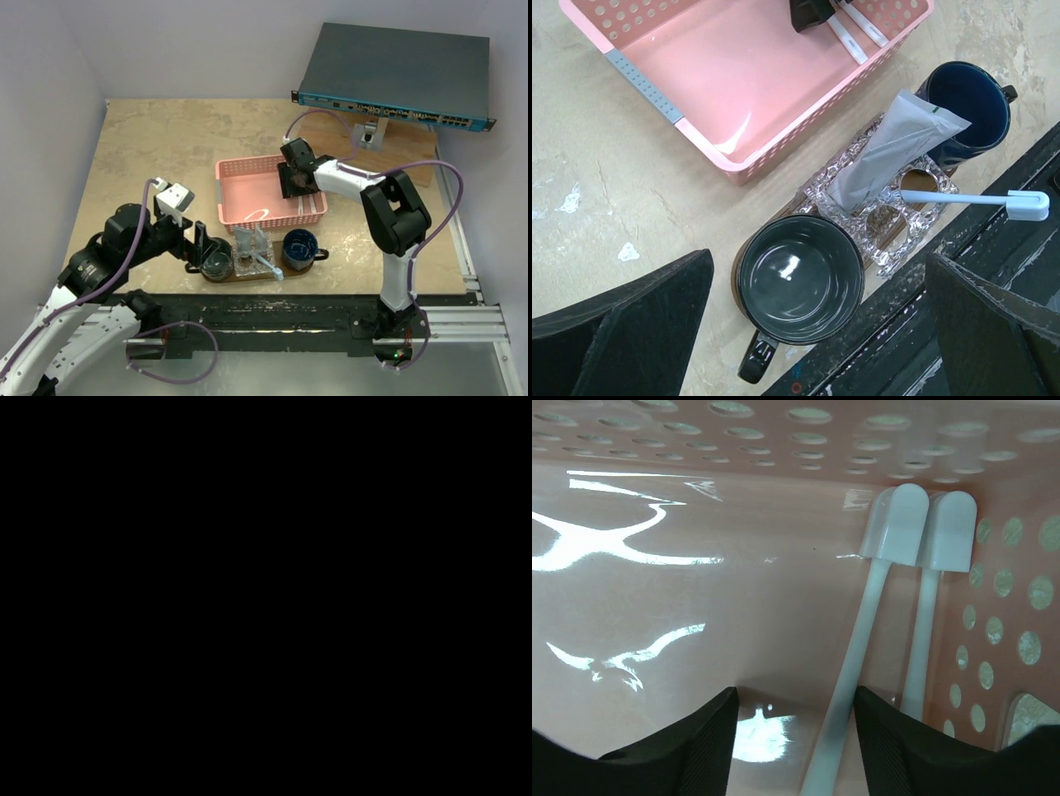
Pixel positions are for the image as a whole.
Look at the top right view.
The distance separating the blue-grey toothbrush seen at (967,198) from the fingertips is 17 cm.
Aligning the TCP with the grey-white toothpaste seen at (893,149) requires a shift to the right.
The side of the gripper that the dark mug seen at (798,280) is on is the left.
With the gripper as reference, the blue mug seen at (967,103) sits to the right.
